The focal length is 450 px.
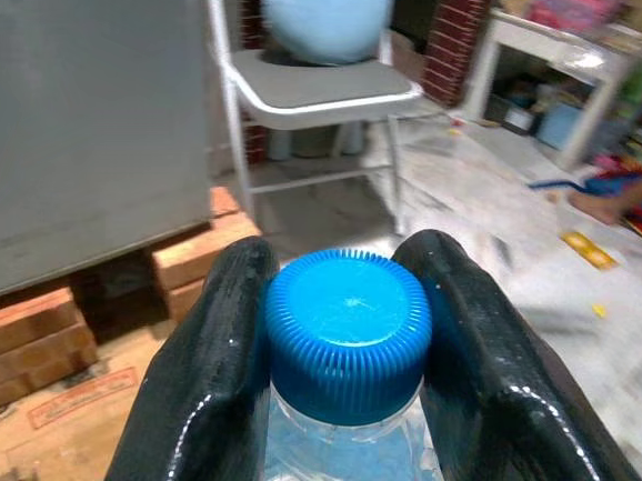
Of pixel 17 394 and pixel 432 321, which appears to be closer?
pixel 432 321

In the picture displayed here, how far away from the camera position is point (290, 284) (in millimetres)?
80

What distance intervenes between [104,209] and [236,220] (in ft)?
0.867

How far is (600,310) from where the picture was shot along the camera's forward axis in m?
1.104

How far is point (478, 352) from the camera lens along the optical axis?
6.3 centimetres

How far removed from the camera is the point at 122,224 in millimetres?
757

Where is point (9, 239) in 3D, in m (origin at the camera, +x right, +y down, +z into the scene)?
(-0.472, -0.001, 0.655)

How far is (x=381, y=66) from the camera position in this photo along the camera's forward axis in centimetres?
104.5

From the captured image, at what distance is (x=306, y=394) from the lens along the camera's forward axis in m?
0.073

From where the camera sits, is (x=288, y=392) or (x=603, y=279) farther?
(x=603, y=279)

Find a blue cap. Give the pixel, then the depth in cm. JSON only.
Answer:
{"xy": [348, 332], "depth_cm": 7.1}

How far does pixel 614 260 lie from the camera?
1.250m

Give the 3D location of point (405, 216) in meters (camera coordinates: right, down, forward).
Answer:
(0.244, -0.072, 1.302)

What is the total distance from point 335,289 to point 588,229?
58.65 inches

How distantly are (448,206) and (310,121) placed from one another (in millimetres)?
645

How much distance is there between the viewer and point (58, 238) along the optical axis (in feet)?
2.297

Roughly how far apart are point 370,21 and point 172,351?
107.7 cm

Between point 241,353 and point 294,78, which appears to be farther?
point 294,78
